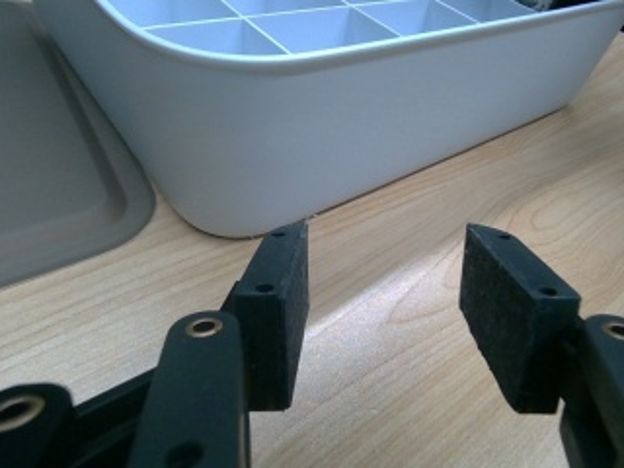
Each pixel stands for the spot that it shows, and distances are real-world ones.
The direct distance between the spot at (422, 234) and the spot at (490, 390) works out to 7.2 cm.
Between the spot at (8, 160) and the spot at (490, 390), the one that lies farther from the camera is the spot at (8, 160).
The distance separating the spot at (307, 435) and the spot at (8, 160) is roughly 16.5 cm.
